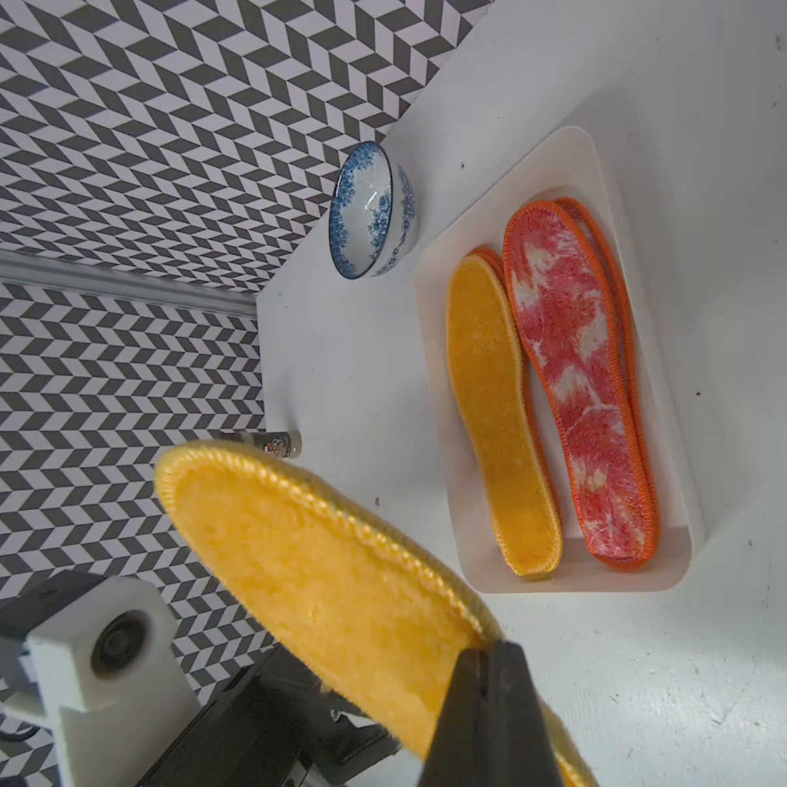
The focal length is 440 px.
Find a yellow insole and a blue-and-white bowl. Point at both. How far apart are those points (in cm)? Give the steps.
Yellow insole: pixel (484, 345), depth: about 34.1 cm
Blue-and-white bowl: pixel (370, 208), depth: about 47.5 cm
Gap in the image plane: about 19.5 cm
Depth gap = 47.5 - 34.1 = 13.4 cm
Distance = sqrt(gap in the image plane^2 + depth gap^2) = sqrt(19.5^2 + 13.4^2) = 23.7 cm
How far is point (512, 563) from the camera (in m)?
0.317
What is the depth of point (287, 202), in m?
0.607
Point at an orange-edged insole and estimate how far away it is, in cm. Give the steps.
Position in the image: (563, 277)
Edges: (544, 201), (633, 567)
Size in the image = sqrt((633 - 544)^2 + (567 - 201)^2) = 377 px
Actual size: about 23.0 cm
Distance = focal length * actual size / size in the image = 440 * 23.0 / 377 = 26.8 cm
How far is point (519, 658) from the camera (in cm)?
8.6
